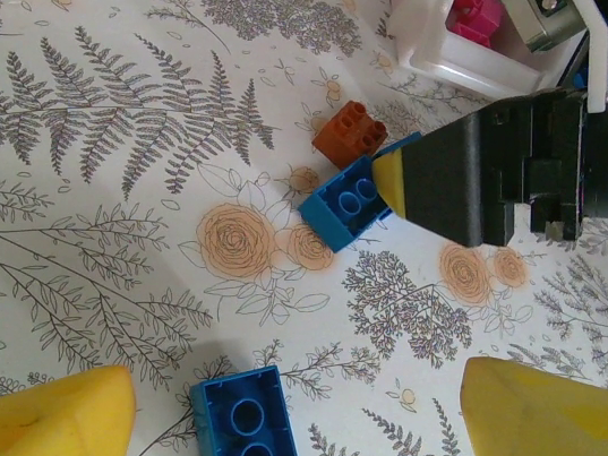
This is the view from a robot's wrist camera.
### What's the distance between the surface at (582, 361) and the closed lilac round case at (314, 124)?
not in frame

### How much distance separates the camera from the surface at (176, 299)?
193 mm

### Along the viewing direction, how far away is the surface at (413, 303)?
250 mm

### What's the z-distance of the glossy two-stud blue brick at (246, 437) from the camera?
165 mm

